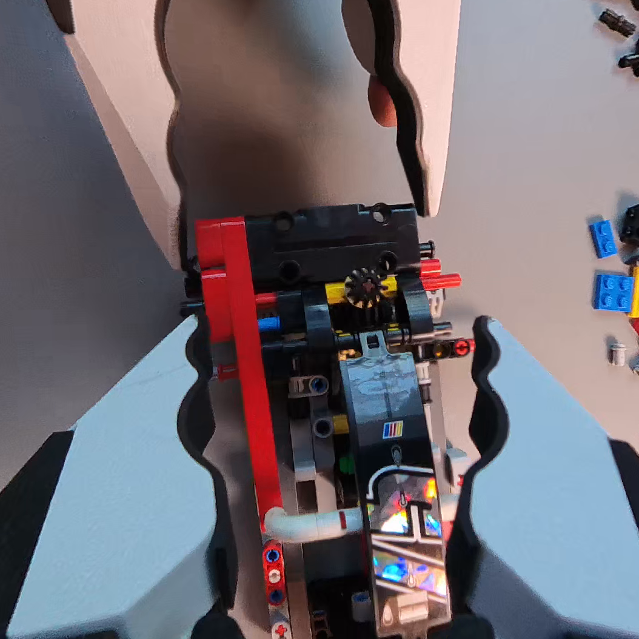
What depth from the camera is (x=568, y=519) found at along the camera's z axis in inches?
2.71

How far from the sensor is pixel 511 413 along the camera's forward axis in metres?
0.09

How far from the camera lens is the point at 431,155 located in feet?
0.52

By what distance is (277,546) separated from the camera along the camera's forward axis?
0.602 feet

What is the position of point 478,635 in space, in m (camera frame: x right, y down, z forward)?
(0.019, 0.038, 0.054)

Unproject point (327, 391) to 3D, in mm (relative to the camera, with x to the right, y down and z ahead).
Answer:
(4, 26, 163)

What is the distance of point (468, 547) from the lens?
0.07 meters

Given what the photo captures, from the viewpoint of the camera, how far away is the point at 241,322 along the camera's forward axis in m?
0.16

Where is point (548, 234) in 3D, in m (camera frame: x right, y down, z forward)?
(0.105, -0.037, 0.219)

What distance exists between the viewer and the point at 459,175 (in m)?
0.22

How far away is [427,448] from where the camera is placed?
14.3cm

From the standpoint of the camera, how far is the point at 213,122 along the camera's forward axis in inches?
8.24
